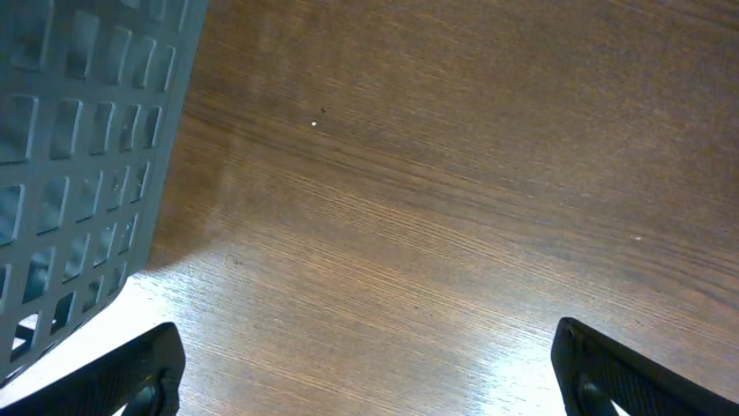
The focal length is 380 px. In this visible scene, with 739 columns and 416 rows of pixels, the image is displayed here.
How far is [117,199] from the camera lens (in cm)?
22.0

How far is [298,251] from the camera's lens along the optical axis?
29.2cm

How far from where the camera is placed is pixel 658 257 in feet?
0.880

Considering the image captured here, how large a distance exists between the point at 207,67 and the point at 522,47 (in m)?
0.223

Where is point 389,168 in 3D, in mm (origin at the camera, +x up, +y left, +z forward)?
(30, -14, 274)

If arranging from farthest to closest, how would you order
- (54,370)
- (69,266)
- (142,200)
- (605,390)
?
1. (54,370)
2. (142,200)
3. (69,266)
4. (605,390)

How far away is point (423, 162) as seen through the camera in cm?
27.1

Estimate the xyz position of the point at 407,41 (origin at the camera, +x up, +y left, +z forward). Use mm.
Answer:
(116, -25, 258)

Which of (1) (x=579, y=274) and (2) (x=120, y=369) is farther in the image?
(1) (x=579, y=274)

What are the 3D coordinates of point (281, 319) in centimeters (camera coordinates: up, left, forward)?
(-9.0, 7.3, 30.4)

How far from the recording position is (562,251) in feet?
0.898

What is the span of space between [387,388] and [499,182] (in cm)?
18.9

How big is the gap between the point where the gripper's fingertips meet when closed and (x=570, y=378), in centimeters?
4.8

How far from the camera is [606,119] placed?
10.03 inches

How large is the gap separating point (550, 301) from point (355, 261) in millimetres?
150

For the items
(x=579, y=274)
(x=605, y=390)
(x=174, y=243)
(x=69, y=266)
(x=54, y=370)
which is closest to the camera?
(x=605, y=390)

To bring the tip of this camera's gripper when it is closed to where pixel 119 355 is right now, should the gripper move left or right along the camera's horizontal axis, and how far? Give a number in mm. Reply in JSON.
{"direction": "left", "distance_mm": 51}

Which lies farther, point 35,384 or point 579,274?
point 35,384

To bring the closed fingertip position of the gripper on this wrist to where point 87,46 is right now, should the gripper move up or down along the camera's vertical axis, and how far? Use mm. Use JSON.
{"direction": "up", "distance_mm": 103}

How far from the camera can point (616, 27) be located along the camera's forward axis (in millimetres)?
244

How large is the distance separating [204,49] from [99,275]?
0.169 m

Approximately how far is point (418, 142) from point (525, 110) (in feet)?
0.252

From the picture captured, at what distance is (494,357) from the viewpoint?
0.964 feet

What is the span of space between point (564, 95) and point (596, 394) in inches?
9.05

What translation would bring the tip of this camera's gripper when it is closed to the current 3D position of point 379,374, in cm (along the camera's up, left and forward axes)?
(-10.2, -0.8, 21.0)

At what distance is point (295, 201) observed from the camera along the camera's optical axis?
285 mm

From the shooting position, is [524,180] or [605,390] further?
[524,180]
